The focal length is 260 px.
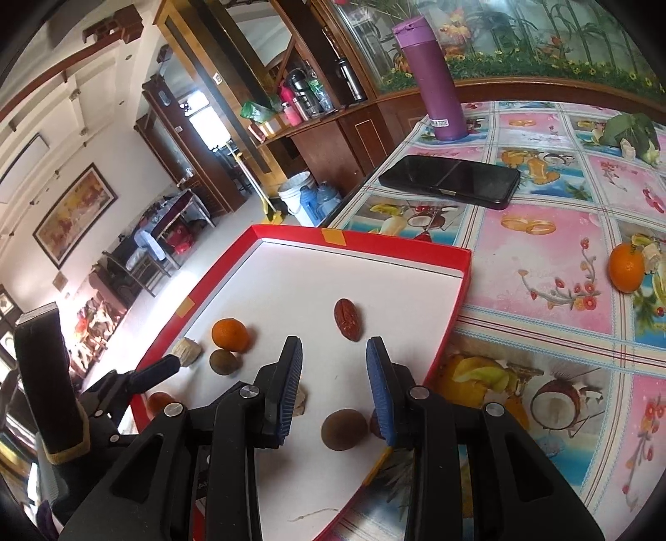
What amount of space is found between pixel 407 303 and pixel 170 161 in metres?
5.059

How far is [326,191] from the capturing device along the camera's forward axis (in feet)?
5.022

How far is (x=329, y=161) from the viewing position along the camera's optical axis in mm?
1499

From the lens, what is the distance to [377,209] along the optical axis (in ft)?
0.936

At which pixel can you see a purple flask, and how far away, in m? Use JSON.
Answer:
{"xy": [433, 79], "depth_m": 0.282}

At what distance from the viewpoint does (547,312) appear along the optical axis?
0.401 ft

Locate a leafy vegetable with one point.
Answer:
[632, 133]

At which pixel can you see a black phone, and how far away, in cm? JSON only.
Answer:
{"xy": [451, 177], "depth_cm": 24.8}

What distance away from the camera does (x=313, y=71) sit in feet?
3.933

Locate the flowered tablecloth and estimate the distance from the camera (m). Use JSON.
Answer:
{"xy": [541, 300], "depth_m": 0.130}

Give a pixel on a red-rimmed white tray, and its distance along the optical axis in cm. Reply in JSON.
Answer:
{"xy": [374, 244], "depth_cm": 20.6}

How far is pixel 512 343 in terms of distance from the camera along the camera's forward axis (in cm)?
12.4

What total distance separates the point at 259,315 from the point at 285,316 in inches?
1.21

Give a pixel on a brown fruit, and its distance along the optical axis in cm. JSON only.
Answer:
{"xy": [345, 428], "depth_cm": 11.8}

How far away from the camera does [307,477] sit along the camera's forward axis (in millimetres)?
118

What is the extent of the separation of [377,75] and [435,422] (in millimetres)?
1527

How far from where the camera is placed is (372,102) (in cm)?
112.8

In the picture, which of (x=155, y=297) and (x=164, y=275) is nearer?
(x=155, y=297)

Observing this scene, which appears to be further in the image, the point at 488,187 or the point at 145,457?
the point at 488,187

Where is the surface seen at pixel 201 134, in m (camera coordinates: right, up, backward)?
(-1.904, 2.118, -2.986)

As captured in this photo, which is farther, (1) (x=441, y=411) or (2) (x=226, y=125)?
(2) (x=226, y=125)

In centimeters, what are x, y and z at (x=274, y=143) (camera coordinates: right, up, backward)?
(-45.3, 108.0, -181.8)

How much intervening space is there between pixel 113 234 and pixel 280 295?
16.636ft
